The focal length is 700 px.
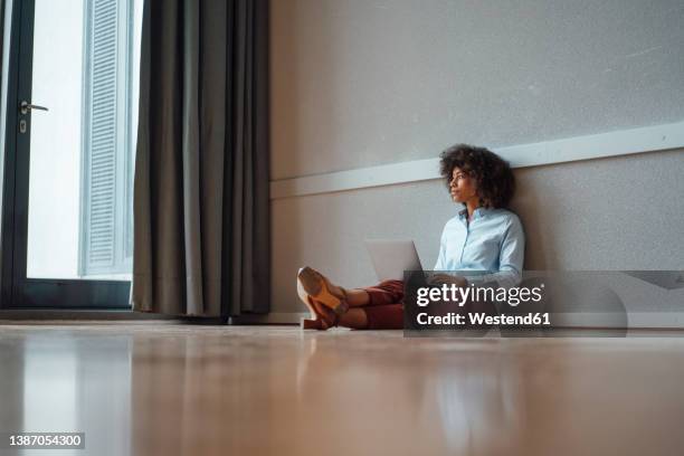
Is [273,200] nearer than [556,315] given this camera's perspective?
No

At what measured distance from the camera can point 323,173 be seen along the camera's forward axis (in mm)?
3730

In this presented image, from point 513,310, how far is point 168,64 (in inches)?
88.7

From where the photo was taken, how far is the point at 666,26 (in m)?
2.64

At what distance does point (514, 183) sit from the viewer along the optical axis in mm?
2963

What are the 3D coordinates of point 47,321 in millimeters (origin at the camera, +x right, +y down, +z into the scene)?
(-1352, 428, 3223)

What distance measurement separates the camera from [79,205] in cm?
355

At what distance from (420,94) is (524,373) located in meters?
3.13

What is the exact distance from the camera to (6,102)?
3.27 meters

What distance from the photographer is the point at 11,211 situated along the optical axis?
3.23 metres

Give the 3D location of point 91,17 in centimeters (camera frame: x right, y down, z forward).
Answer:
(-130, -109, 363)

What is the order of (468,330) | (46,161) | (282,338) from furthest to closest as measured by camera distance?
(46,161), (468,330), (282,338)

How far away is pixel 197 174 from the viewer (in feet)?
11.8

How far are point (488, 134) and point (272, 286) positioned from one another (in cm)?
153

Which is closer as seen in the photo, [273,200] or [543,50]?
[543,50]

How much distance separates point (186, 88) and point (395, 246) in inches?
59.6

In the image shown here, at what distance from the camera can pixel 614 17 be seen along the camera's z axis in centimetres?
278

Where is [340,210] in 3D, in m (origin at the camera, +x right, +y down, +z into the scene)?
(-0.01, -0.09, 3.64)

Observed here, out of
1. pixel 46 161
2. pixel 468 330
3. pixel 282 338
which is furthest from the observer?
pixel 46 161

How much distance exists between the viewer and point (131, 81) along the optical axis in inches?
147

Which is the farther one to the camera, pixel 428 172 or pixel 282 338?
pixel 428 172

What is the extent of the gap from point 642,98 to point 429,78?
1003 millimetres

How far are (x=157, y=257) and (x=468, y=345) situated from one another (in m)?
2.95
